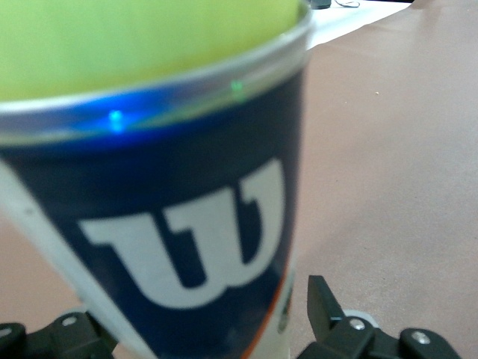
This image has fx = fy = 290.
Based on this wrist cam shot, is the can left of where the TCP is now? Answer: Yes.
Range to the can? Answer: 12.2 centimetres.
